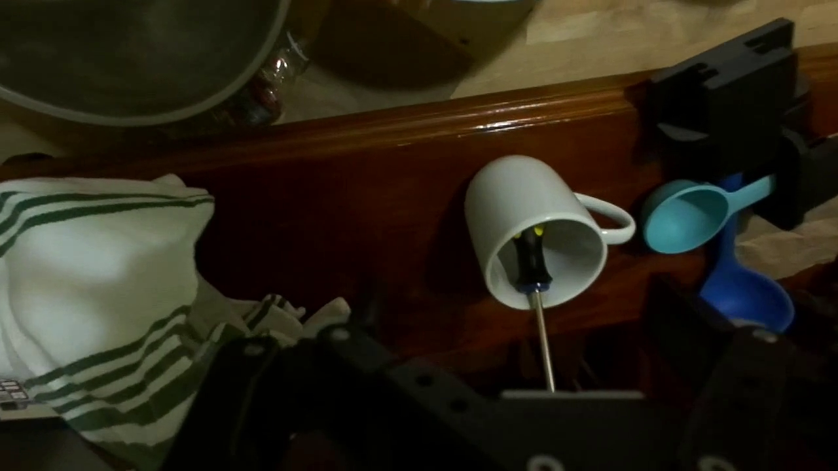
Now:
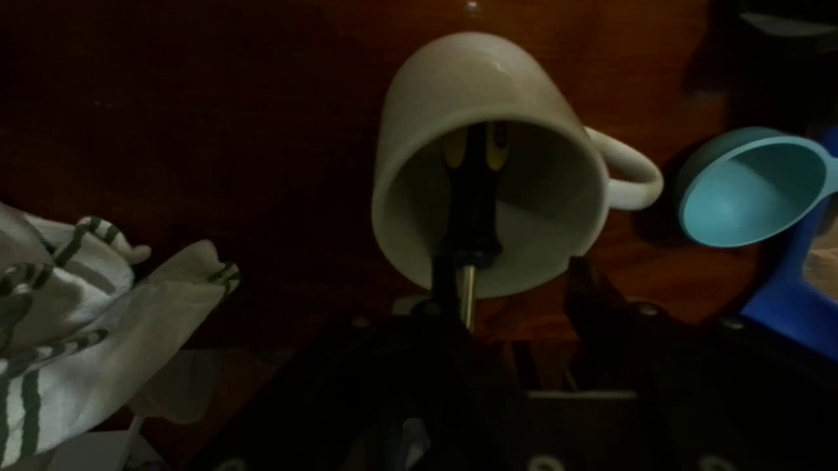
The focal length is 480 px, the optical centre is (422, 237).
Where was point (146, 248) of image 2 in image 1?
[303, 309]
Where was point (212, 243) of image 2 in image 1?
[343, 298]
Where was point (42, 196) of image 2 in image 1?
[238, 284]
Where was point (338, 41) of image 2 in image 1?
[426, 169]
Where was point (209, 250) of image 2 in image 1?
[343, 303]
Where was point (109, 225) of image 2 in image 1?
[280, 298]
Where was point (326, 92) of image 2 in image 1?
[419, 197]
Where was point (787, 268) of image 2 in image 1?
[724, 257]
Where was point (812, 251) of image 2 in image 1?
[738, 243]
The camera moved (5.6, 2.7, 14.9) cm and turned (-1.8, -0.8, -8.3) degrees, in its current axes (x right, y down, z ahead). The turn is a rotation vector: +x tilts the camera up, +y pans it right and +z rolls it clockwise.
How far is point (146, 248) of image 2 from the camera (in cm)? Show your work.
In image 1: (303, 309)
Lens distortion: small
Without the rotation = (303, 309) rotated by (1.8, 0.8, 8.3) degrees = (303, 276)
Shift in x = 303 - 146 = 157 px
Pixels from centre = 303 - 422 = -119 px
Depth = (focal length * move right - pixels from centre * move ahead) / shift = (480 * 5.6 - (-119) * 14.9) / 157 = (2688 - (-1773.1)) / 157 = 4461.1 / 157 = 28.4 cm
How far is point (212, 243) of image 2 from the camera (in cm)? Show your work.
In image 1: (343, 298)
Lens distortion: small
Without the rotation = (343, 298) rotated by (1.8, 0.8, 8.3) degrees = (343, 271)
Shift in x = 343 - 212 = 131 px
Pixels from centre = 343 - 422 = -79 px
Depth = (focal length * move right - pixels from centre * move ahead) / shift = (480 * 5.6 - (-79) * 14.9) / 131 = (2688 - (-1177.1)) / 131 = 3865.1 / 131 = 29.5 cm
